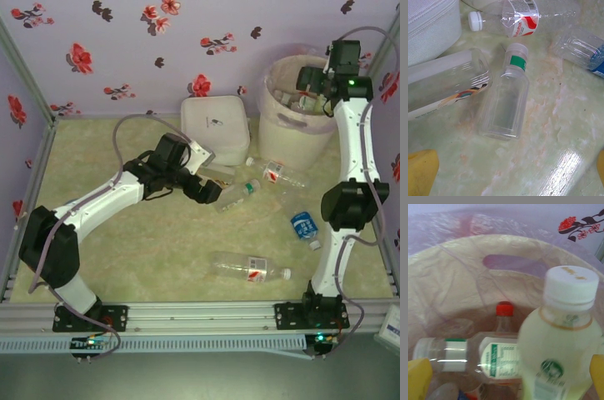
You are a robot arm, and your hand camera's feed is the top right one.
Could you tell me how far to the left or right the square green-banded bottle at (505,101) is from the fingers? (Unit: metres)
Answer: left by 0.021
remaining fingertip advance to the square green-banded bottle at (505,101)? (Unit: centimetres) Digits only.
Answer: 16.6
